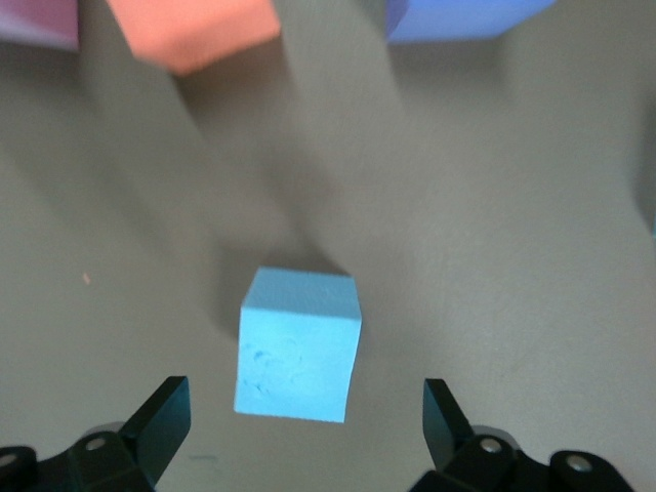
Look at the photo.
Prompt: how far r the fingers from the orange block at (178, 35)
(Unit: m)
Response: 0.156

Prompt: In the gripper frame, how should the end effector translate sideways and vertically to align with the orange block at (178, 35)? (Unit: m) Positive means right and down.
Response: (-0.050, -0.148)

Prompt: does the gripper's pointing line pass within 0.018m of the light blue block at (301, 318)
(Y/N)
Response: N

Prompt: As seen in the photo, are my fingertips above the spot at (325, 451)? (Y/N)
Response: Y

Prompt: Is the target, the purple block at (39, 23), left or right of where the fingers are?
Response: left

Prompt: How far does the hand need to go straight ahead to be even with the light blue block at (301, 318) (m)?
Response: 0.027

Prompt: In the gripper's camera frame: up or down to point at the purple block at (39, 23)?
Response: up

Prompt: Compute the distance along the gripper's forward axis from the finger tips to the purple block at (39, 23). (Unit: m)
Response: 0.032

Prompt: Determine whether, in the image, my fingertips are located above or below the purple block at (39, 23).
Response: below

